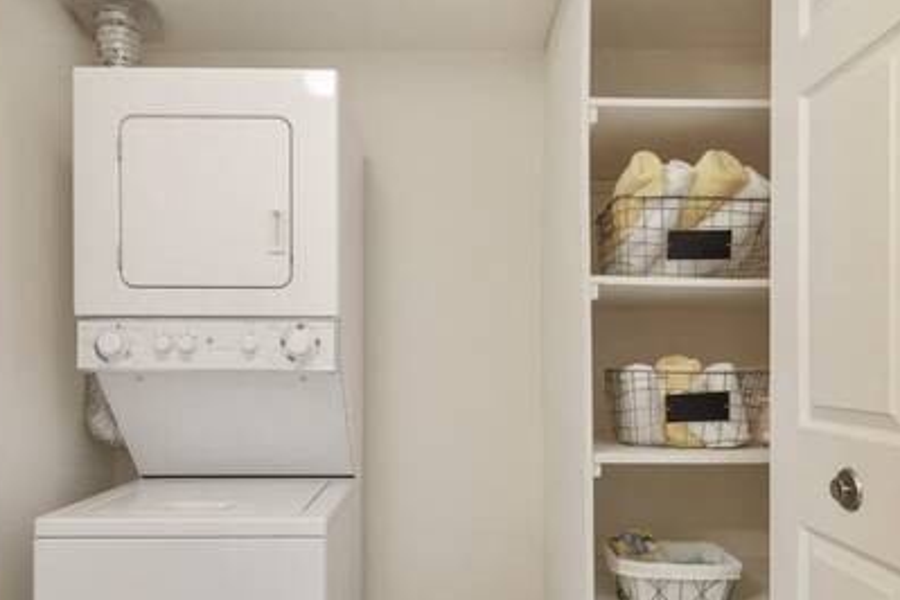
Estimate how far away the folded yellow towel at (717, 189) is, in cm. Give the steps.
Endpoints: (677, 225), (746, 165)
Real size ≈ 22.0 cm
Size in pixels = √((746 - 677)² + (225 - 165)²) = 91 px
Focal length ≈ 810 px
Depth = focal length × real size / size in pixels = 810 × 22.0 / 91 = 195.8 cm
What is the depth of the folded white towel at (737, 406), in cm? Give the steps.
Endpoints: (720, 362), (720, 448)
Real size ≈ 20.9 cm
Size in pixels = 448 - 362 = 86 px
Depth = focal length × real size / size in pixels = 810 × 20.9 / 86 = 196.8 cm
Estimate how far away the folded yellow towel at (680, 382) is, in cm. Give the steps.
Endpoints: (680, 354), (669, 445)
Real size ≈ 22.5 cm
Size in pixels = √((680 - 669)² + (445 - 354)²) = 92 px
Depth = focal length × real size / size in pixels = 810 × 22.5 / 92 = 198.1 cm
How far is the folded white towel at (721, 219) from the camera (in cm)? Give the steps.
Endpoints: (667, 233), (768, 233)
Real size ≈ 24.5 cm
Size in pixels = 768 - 667 = 101 px
Depth = focal length × real size / size in pixels = 810 × 24.5 / 101 = 196.5 cm
